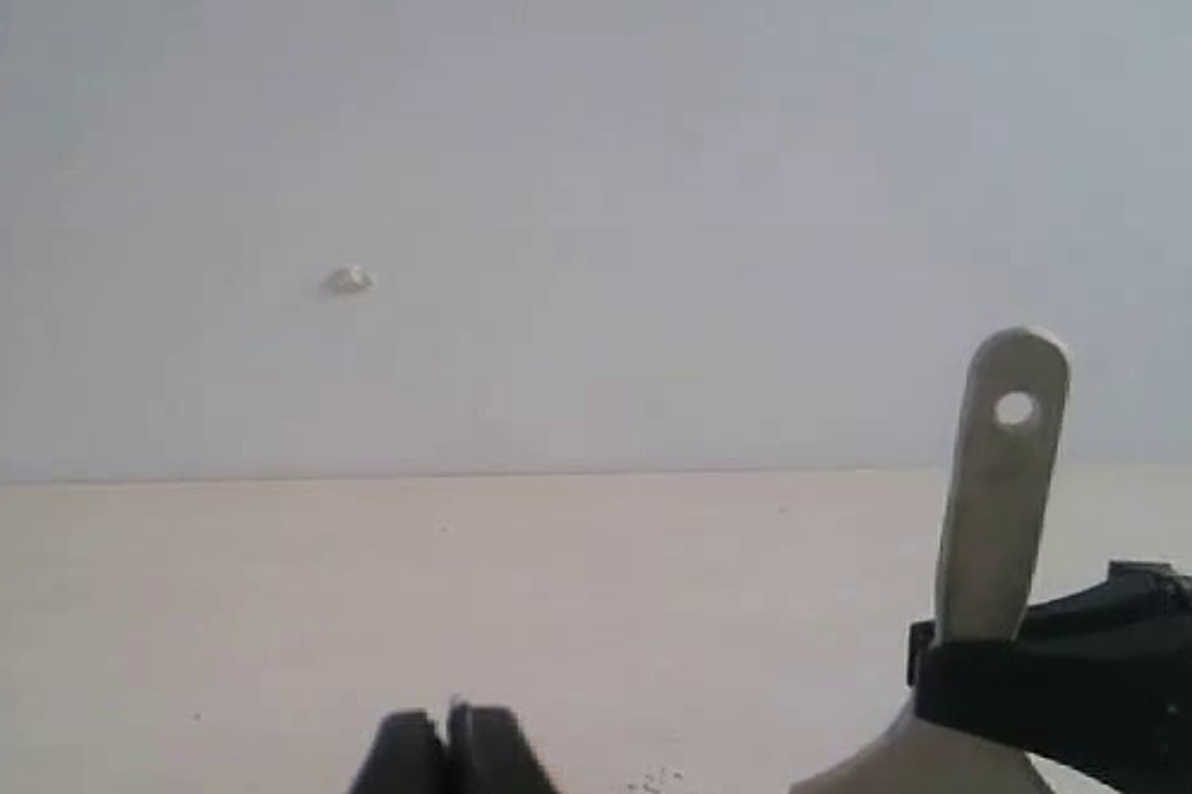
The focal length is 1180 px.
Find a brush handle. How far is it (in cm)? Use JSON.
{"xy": [1018, 377], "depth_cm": 29.0}
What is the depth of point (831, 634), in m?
0.600
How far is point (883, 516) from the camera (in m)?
0.746
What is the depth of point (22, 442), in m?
0.668
